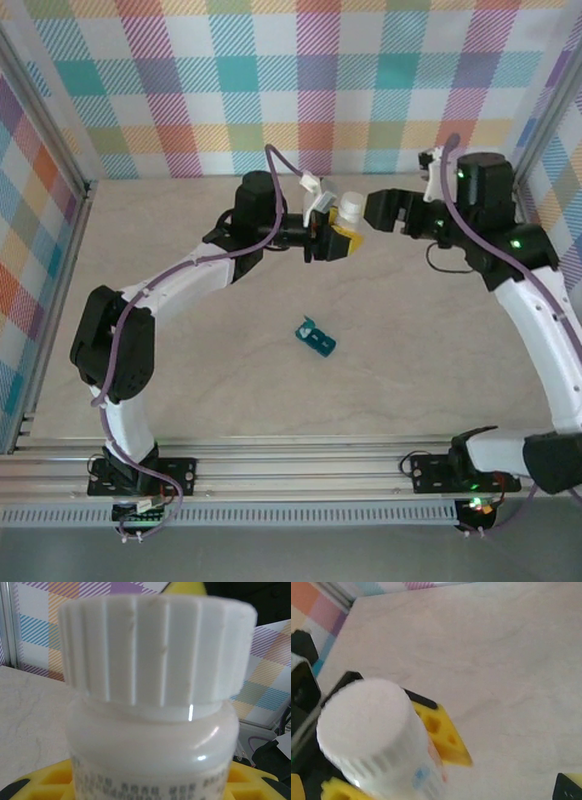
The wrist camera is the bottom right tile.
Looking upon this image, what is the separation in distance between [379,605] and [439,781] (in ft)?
2.360

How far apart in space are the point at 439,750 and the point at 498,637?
1.361 ft

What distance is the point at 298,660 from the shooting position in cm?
13.3

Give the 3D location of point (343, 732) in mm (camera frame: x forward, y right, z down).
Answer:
(118, -37, 17)

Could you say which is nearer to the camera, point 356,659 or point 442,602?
point 442,602

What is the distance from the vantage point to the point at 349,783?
0.158 meters

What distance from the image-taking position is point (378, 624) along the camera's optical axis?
0.763m

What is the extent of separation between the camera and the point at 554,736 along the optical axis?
0.433 meters

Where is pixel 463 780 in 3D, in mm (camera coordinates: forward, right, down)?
(473, 42, 138)

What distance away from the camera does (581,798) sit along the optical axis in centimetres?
8.1

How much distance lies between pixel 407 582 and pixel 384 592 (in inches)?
4.23

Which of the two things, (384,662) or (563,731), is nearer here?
(563,731)

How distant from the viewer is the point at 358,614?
2.744ft

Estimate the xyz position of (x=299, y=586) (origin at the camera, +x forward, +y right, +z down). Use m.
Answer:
(0.803, -0.383, -0.291)

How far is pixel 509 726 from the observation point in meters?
0.472

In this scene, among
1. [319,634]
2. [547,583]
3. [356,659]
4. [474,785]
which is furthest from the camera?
[319,634]

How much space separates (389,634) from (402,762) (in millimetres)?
633

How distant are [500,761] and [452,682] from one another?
0.576 ft

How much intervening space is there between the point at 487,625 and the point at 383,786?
19.57 inches

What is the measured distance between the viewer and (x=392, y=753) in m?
0.116

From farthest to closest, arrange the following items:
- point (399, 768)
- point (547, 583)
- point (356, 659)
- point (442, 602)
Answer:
1. point (356, 659)
2. point (442, 602)
3. point (547, 583)
4. point (399, 768)

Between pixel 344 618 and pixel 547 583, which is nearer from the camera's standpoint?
pixel 547 583

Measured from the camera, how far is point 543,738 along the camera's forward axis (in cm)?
43.9
